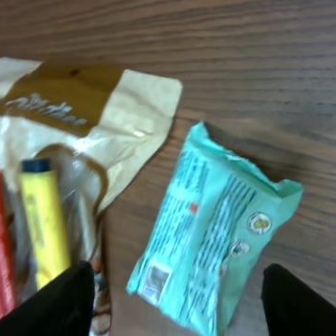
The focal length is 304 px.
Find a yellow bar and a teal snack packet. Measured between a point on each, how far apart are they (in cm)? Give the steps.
Yellow bar: at (45, 219), depth: about 18.8 cm
Teal snack packet: at (207, 234), depth: about 17.3 cm
Difference across the image: about 10.0 cm
Depth difference = 18.8 - 17.3 = 1.5 cm
Distance = sqrt(difference across the image^2 + depth difference^2) = sqrt(10.0^2 + 1.5^2) = 10.1 cm
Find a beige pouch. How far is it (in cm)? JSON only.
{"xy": [73, 104], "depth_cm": 19.9}
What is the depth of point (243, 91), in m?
0.194
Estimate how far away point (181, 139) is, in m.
0.210
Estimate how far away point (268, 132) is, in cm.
19.0
